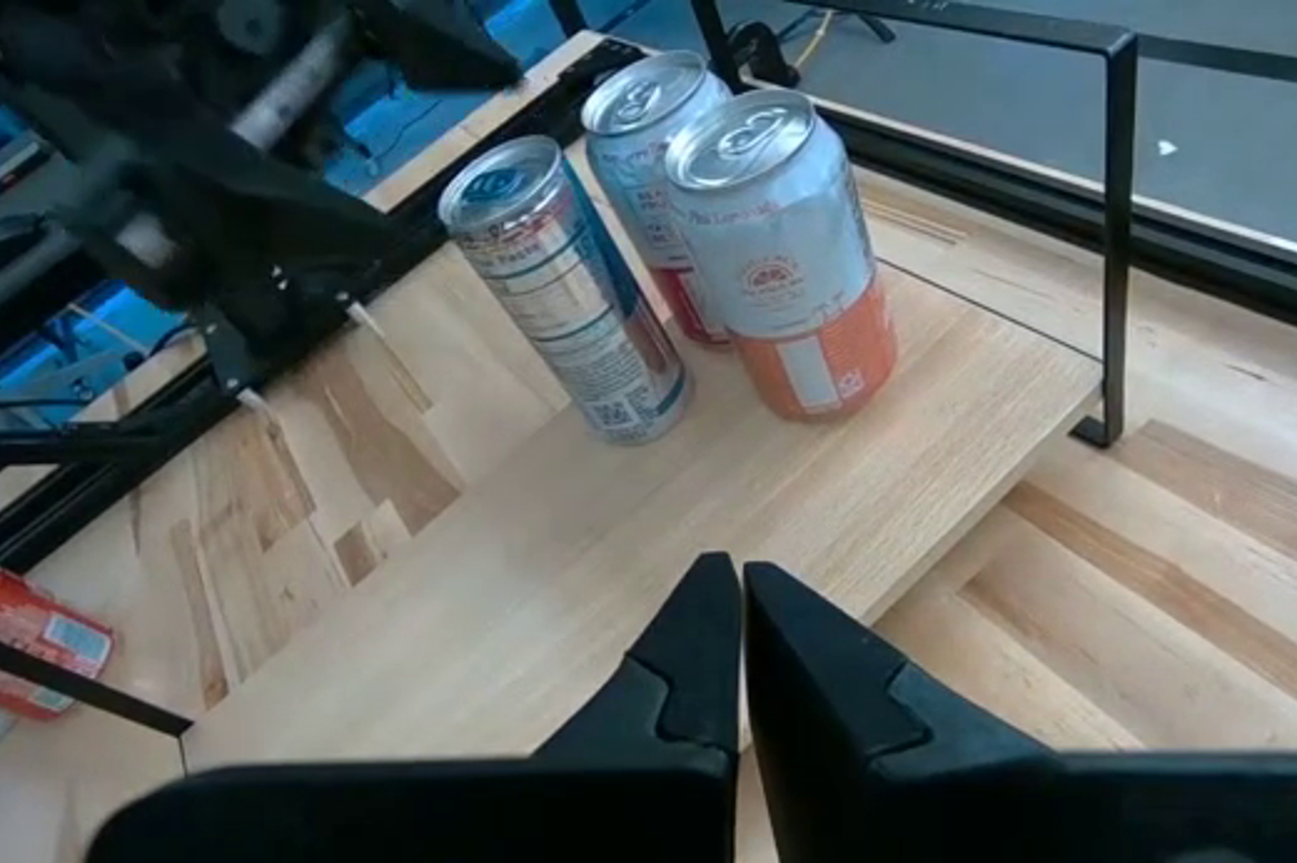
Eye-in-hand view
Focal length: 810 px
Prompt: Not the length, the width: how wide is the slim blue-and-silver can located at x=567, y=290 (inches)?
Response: 2.0 inches

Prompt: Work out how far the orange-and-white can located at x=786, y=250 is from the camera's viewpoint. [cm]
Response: 27.3 centimeters

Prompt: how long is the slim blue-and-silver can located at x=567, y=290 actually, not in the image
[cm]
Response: 14.2 centimeters

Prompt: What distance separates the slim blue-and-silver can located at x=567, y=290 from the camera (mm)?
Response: 321 millimeters

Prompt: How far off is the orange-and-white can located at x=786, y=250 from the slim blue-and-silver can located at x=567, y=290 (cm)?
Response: 9.4 centimeters

